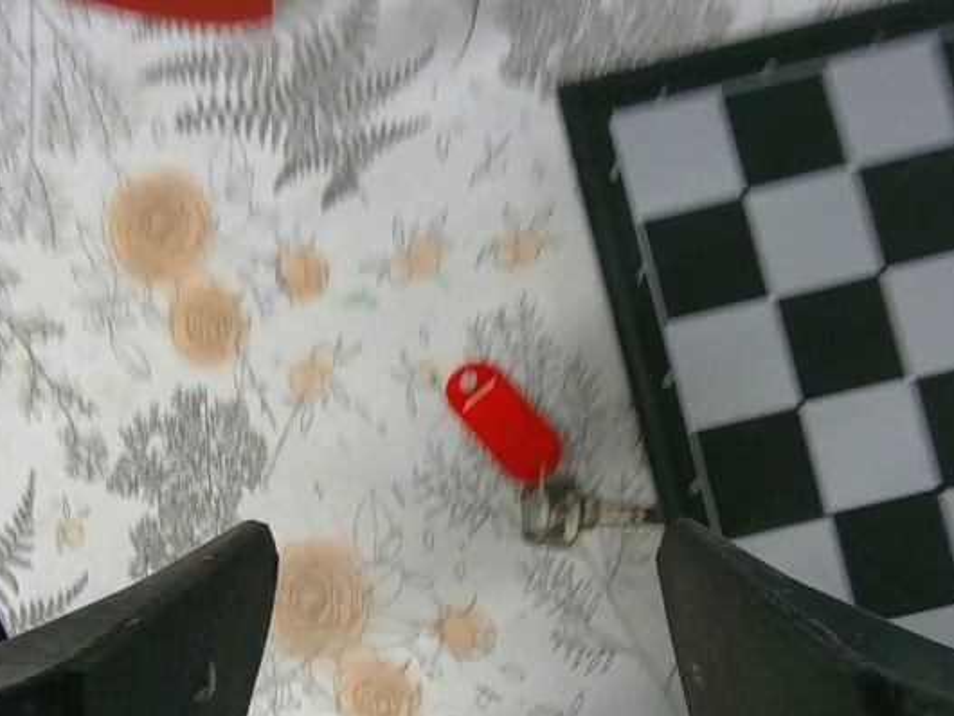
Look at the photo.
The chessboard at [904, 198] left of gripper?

Nope.

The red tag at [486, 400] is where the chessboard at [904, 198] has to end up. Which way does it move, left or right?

left

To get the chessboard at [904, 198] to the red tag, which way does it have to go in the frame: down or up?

down

